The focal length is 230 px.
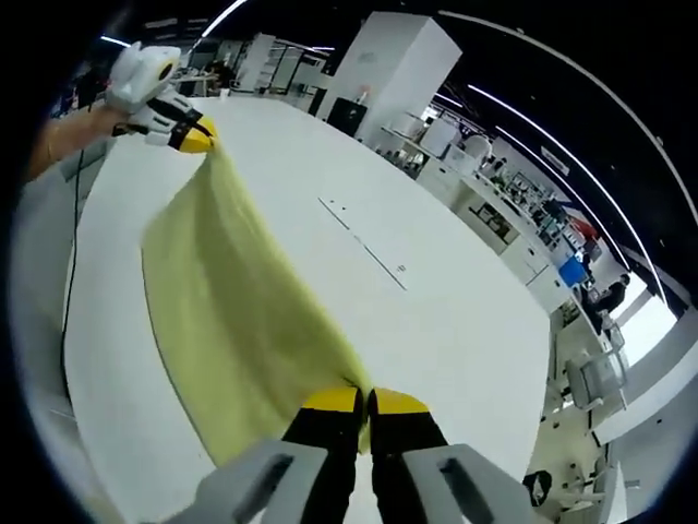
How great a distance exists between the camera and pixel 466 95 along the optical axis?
169.68 inches

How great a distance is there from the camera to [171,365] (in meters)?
0.165

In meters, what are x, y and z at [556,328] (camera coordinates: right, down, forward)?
(3.249, 0.807, 2.744)

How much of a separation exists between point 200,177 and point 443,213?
83.6 cm

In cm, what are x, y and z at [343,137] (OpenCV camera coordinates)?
(-9.7, -75.9, 105.7)

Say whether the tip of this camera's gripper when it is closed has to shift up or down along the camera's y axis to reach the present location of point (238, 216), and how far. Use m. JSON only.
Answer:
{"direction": "up", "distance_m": 0.106}

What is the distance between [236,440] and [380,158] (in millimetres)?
1153

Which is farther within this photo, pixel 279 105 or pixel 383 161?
pixel 279 105

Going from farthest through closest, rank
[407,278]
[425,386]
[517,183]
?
1. [517,183]
2. [407,278]
3. [425,386]

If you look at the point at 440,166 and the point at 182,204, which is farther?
the point at 440,166

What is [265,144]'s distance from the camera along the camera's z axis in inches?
24.77

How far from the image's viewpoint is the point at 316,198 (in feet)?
1.676

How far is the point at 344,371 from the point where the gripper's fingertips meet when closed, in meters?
0.021

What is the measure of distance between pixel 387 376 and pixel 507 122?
7.247 m

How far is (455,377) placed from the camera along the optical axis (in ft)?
1.093

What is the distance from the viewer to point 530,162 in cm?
464.5

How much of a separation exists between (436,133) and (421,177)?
519mm

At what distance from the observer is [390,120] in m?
2.250

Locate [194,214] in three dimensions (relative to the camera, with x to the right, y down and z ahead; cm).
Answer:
(-16.3, -6.4, 17.6)

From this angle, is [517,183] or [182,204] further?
[517,183]

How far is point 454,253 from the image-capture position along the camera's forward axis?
62.7cm

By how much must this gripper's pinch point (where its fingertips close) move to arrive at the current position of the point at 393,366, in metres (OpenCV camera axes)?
(0.033, 0.066, 0.176)

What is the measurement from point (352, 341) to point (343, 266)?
0.139m

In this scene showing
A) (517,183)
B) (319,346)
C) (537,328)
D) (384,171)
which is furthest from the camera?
(517,183)

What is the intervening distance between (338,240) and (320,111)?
10.215ft

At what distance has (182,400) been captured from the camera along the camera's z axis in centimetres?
15.6

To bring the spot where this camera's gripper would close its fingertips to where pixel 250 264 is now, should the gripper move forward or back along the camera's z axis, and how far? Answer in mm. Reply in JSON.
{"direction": "forward", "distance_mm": 30}
